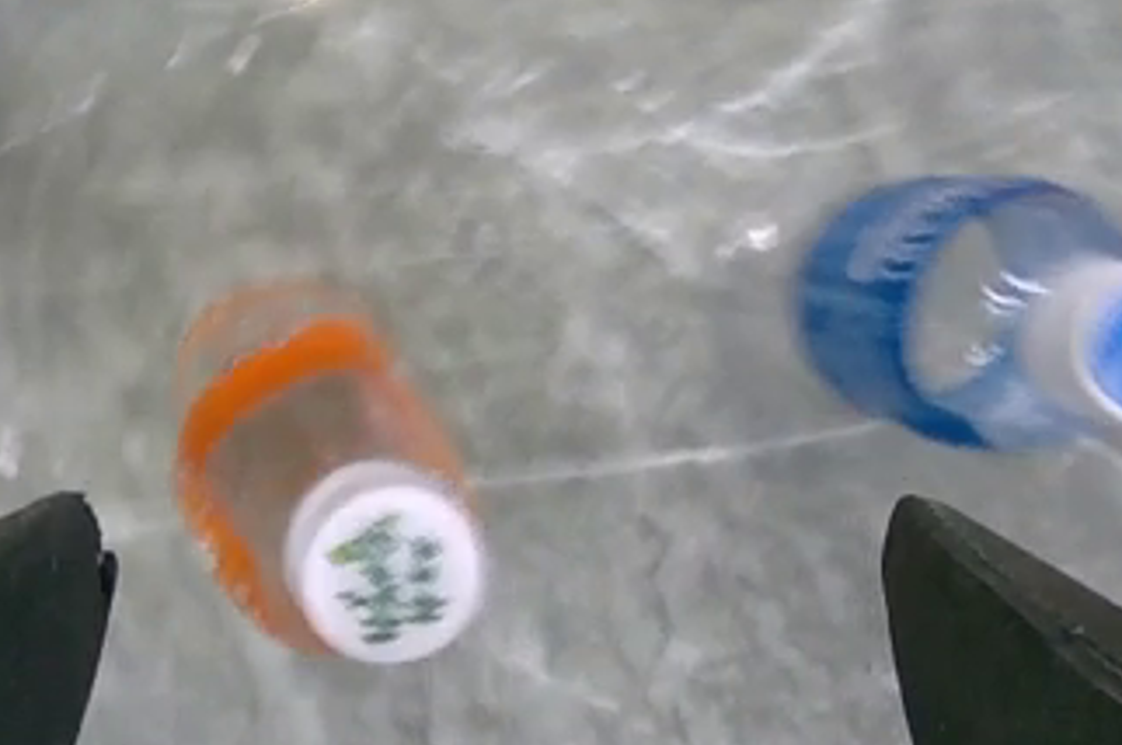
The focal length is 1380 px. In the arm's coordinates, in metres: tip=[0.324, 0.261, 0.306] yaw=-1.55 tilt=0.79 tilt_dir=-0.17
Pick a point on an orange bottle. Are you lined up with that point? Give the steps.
Orange bottle: at (283, 384)
Spot straight below the gripper: (356, 325)
Gap right in the picture ≈ -0.022 m
Gap up in the picture ≈ 0.001 m
Picture right, in the arm's axes = (cos(yaw), sin(yaw)) = (cos(-1.55), sin(-1.55)) = (0.021, -1.000)
Picture up, in the arm's axes = (-sin(yaw), cos(yaw)) = (1.000, 0.021)
Move = gap right × picture right + gap up × picture up = -0.022 × (0.021, -1.000) + 0.001 × (1.000, 0.021) = (0.001, 0.022) m
Goal = tip + move = (0.324, 0.261) + (0.001, 0.022) = (0.325, 0.283) m
Length of the move = √(0.001² + 0.022²) = 0.022 m
Lined up (within 0.02 m)? 0.022 ≥ 0.02, so no
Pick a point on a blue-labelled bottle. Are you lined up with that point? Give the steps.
Blue-labelled bottle: at (987, 315)
Spot straight below the gripper: (356, 325)
Gap right in the picture ≈ 0.123 m
Gap up in the picture ≈ 0.013 m
Picture right, in the arm's axes = (cos(yaw), sin(yaw)) = (cos(-1.55), sin(-1.55)) = (0.021, -1.000)
Picture up, in the arm's axes = (-sin(yaw), cos(yaw)) = (1.000, 0.021)
Move = gap right × picture right + gap up × picture up = 0.123 × (0.021, -1.000) + 0.013 × (1.000, 0.021) = (0.016, -0.123) m
Goal = tip + move = (0.324, 0.261) + (0.016, -0.123) = (0.340, 0.138) m
Length of the move = √(0.016² + (-0.123)²) = 0.124 m
Lined up (within 0.02 m)? 0.124 ≥ 0.02, so no
